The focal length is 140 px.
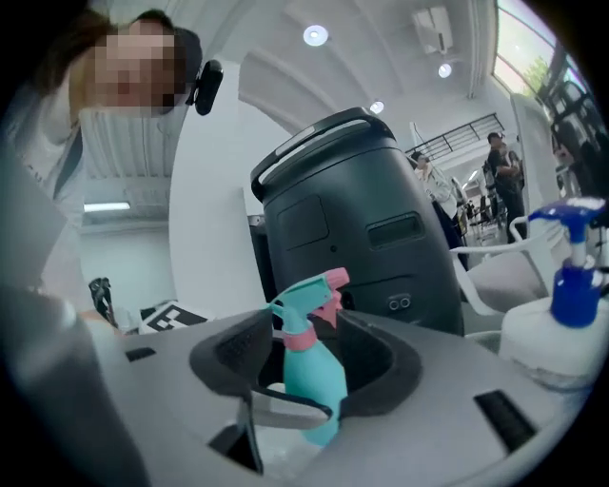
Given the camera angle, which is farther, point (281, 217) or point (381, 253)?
point (281, 217)

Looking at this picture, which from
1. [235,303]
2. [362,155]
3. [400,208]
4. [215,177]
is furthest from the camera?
[215,177]

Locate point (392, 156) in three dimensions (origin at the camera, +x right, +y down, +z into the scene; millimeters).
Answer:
(223, -214, 297)

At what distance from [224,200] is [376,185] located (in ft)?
1.449

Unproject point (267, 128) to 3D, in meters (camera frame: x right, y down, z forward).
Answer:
(-0.647, -2.011, 2.140)

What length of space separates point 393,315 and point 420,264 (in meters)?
0.125

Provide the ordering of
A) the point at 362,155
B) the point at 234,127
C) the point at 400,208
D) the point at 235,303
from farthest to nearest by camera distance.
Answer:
1. the point at 234,127
2. the point at 235,303
3. the point at 362,155
4. the point at 400,208

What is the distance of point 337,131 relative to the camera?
0.345 meters

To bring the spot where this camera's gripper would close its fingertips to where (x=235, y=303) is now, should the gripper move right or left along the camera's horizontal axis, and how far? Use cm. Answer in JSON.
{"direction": "left", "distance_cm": 18.6}

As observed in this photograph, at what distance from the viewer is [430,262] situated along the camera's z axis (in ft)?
0.810

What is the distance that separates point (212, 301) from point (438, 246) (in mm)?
558

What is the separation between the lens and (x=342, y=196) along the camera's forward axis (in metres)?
0.338

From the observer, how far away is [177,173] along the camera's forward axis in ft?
1.049

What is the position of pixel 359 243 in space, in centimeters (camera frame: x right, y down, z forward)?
(12.6, 0.6, 31.5)

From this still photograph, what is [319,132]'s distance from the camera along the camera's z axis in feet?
1.001

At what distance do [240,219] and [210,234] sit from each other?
11.0 centimetres

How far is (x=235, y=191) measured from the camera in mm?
455

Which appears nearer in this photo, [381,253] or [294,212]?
[381,253]

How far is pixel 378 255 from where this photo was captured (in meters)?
0.294

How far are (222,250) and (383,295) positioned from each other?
0.433m

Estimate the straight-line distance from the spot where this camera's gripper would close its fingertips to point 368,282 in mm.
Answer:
251

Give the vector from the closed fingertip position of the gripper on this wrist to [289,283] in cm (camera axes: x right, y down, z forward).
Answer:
(-3.6, 7.7, 31.6)

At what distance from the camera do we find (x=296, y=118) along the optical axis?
3.639 m

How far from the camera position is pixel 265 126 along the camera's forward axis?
7.014ft

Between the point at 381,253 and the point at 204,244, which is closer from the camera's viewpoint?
the point at 381,253

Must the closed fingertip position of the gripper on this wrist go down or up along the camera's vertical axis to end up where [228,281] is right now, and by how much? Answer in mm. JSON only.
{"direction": "down", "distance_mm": 59}

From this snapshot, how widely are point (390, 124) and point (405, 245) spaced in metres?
5.727
